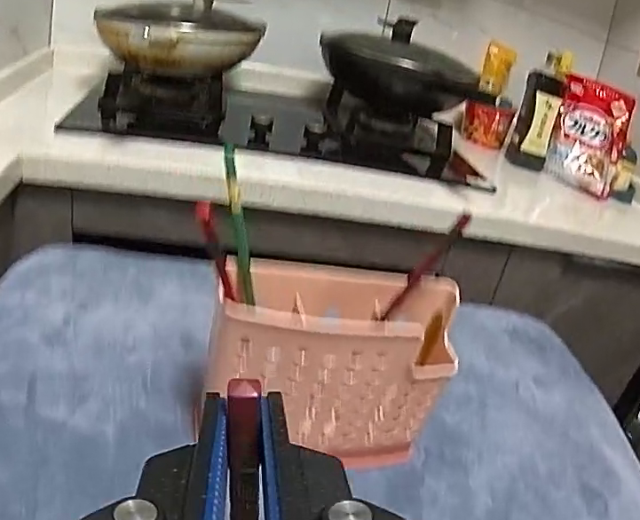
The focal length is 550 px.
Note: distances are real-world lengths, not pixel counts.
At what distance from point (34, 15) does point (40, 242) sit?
1.875 feet

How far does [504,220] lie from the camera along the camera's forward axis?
85.2 centimetres

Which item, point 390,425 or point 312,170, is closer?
point 390,425

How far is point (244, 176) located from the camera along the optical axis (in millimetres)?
756

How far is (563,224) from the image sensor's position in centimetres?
90.6

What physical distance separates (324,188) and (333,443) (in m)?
0.446

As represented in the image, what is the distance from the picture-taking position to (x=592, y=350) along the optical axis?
1066 millimetres

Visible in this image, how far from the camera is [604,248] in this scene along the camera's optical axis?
0.913 m

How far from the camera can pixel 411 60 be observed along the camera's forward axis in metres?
0.898

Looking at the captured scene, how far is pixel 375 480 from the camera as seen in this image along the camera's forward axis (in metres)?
0.420

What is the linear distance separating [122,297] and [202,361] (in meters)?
0.125

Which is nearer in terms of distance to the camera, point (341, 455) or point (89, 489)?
point (89, 489)

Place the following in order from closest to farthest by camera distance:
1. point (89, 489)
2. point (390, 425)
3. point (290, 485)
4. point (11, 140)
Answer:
point (290, 485), point (89, 489), point (390, 425), point (11, 140)

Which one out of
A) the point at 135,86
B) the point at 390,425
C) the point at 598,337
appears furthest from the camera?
the point at 598,337

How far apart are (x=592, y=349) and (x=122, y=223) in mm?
962

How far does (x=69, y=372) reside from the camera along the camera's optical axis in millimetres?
432

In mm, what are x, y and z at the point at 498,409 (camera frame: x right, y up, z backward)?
(189, -153, -534)

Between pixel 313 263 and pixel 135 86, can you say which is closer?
pixel 313 263

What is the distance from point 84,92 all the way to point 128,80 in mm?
134

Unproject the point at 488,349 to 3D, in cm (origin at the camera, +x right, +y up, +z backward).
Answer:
(20.4, -10.5, -62.9)

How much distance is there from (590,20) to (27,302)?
59.03 inches

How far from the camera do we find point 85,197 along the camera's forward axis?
0.733 metres

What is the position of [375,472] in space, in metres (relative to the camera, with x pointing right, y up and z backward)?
(0.050, -0.175, -0.428)
